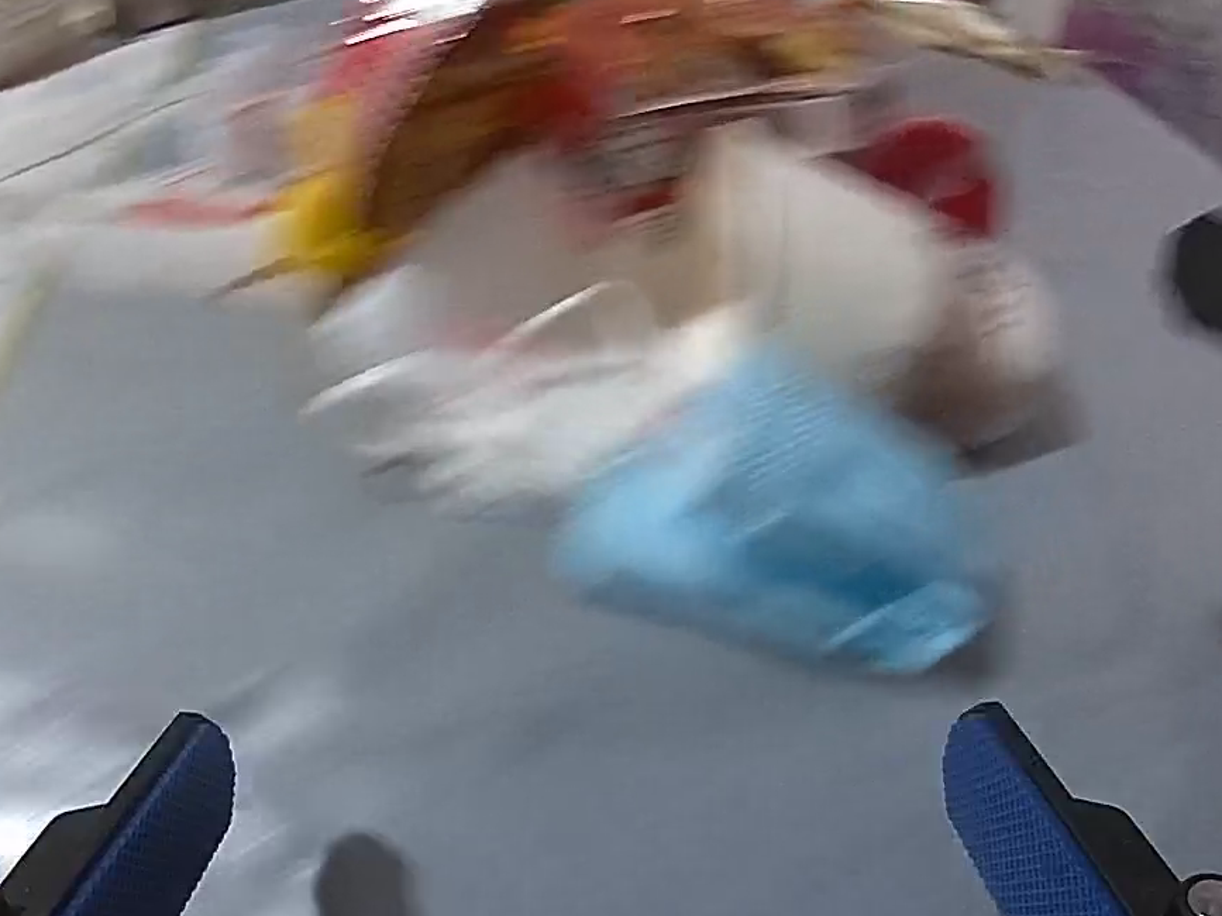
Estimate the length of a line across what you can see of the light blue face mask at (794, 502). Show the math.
True span ≈ 4.9 cm
Endpoints: (756, 643), (826, 385)
Apparent span = sqrt((826 - 756)^2 + (643 - 385)^2) = 267 px
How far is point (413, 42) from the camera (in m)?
0.159
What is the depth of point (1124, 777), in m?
0.141
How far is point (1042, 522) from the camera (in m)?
0.187
